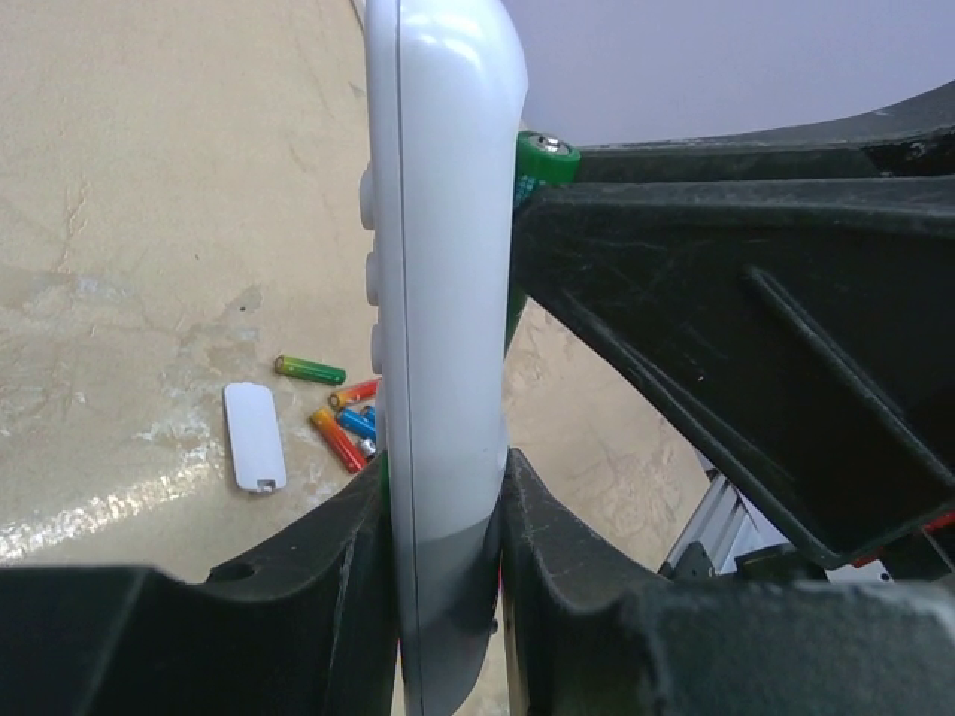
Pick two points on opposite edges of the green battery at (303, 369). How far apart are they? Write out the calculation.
True span ≈ 4.5 cm
Edge pixels: (274, 363), (346, 379)
Apparent span = sqrt((346 - 274)^2 + (379 - 363)^2) = 74 px
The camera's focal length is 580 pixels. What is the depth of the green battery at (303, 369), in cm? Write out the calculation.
Distance from the camera = focal length * true span / apparent span = 580 * 4.5 / 74 = 35.3 cm
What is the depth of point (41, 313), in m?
0.256
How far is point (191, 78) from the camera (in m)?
0.381
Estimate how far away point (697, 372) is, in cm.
9.3
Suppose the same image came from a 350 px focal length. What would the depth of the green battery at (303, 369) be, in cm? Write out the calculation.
Distance from the camera = focal length * true span / apparent span = 350 * 4.5 / 74 = 21.3 cm
